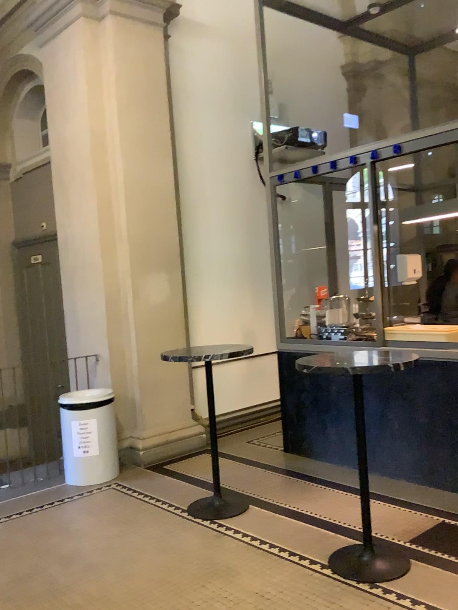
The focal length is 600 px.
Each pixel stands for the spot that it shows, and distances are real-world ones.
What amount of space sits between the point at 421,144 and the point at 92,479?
3.51 meters

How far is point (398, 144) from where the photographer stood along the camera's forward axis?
4328 millimetres

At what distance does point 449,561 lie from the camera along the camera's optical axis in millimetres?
3147

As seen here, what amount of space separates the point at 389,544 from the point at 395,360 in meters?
1.48

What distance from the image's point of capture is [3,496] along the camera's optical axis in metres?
4.63

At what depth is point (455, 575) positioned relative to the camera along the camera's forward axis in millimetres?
3002

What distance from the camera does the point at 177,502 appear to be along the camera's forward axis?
431cm

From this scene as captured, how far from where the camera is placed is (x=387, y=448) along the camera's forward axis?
459cm

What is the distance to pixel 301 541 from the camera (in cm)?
352

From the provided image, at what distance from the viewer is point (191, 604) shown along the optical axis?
2.94m

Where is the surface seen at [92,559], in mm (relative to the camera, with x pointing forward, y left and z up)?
(3517, 793, -1474)

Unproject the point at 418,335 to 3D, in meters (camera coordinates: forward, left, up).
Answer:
(4.46, -1.41, -0.22)

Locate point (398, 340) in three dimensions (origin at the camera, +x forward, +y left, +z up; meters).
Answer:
(4.49, -1.27, -0.27)

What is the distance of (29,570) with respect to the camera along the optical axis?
3431 millimetres
